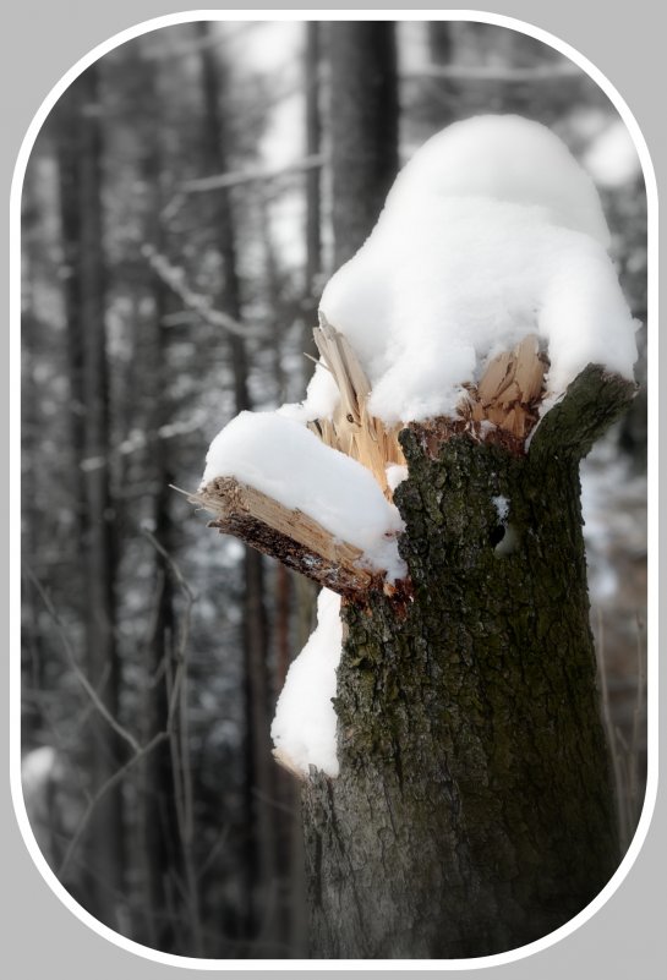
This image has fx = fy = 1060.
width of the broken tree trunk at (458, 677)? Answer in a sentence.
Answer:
The estimated width of the broken tree trunk at (458, 677) is 10.7 inches.
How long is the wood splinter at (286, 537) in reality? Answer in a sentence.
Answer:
Lengthwise, the wood splinter at (286, 537) comes in at around 8.6 inches.
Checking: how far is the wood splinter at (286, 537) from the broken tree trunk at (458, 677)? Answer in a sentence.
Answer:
As the crow flies, the wood splinter at (286, 537) to the broken tree trunk at (458, 677) is 9.2 inches.
